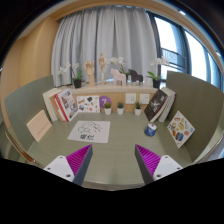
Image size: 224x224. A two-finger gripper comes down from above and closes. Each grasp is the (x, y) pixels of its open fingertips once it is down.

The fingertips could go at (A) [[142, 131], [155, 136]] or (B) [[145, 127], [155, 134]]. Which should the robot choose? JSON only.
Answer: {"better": "B", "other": "slips"}

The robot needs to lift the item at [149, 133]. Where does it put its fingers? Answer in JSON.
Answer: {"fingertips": [[144, 128], [156, 132]]}

